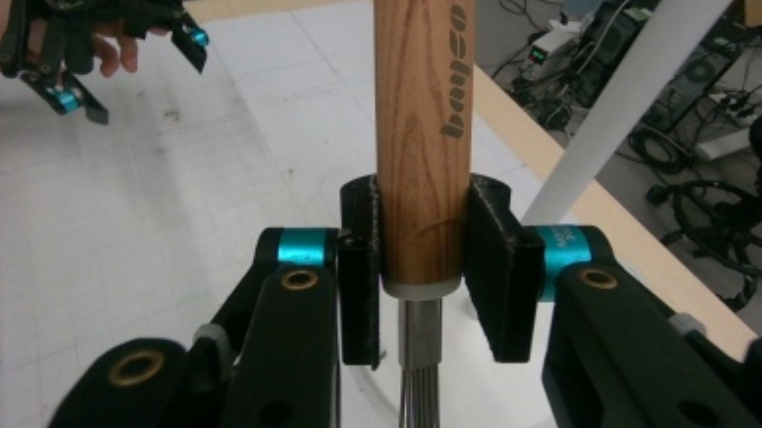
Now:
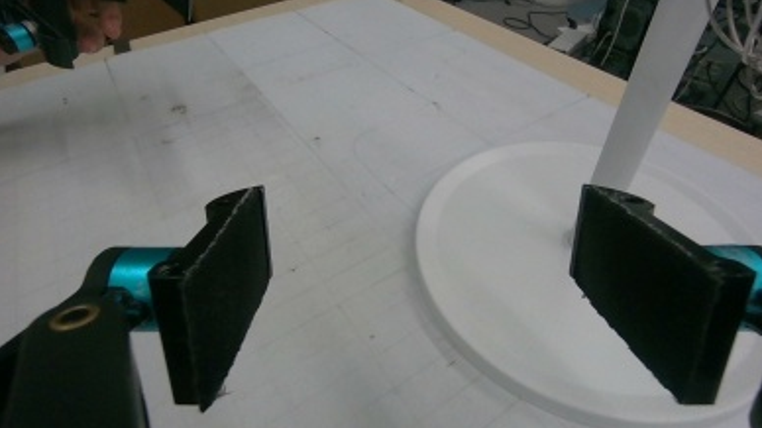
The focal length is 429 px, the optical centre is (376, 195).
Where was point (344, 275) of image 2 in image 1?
hidden
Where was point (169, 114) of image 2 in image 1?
[164, 119]
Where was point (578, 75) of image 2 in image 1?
[523, 139]
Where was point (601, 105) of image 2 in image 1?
[532, 177]
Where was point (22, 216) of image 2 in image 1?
[32, 210]
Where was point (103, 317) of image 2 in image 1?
on the gripper
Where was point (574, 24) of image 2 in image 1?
[565, 20]
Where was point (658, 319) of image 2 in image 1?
on the gripper
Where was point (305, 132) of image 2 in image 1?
[282, 162]
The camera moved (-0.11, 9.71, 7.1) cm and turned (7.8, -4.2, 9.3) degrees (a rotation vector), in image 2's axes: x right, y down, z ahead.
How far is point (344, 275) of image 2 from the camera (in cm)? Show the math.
In image 1: hidden, so can't triangulate
Depth by eye ≈ 26.7 cm
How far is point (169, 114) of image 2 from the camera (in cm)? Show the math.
In image 1: (164, 119)
Lens distortion: small
Corrected for the turn = (164, 119) rotated by (-7.8, 4.2, -9.3) degrees = (199, 211)
Parallax in y = 211 − 114 = 97 px
Pixels from centre = 211 − 195 = 16 px
Depth = (focal length × move down − pixels from centre × move ahead) ÷ parallax = (429 × 9.71 − 16 × 7.1) ÷ 97 = (4165.59 − 113.6) ÷ 97 = 4051.99 ÷ 97 = 41.8 cm
